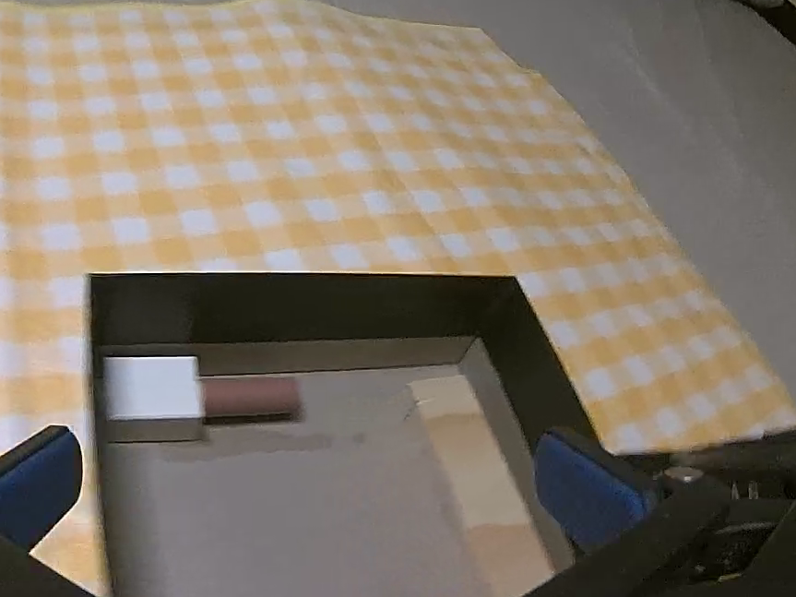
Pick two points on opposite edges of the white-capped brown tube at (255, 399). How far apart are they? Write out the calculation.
True span ≈ 4.3 cm
Opposite edges: (203, 401), (302, 399)
Apparent span = sqrt((302 - 203)^2 + (401 - 399)^2) = 99 px
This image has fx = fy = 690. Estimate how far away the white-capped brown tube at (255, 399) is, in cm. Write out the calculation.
Depth = focal length * true span / apparent span = 690 * 4.3 / 99 = 30.0 cm
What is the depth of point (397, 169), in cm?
45.5
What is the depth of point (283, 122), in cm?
46.0
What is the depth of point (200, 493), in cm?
27.0
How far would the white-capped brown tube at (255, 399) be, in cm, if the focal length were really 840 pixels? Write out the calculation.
Depth = focal length * true span / apparent span = 840 * 4.3 / 99 = 36.5 cm
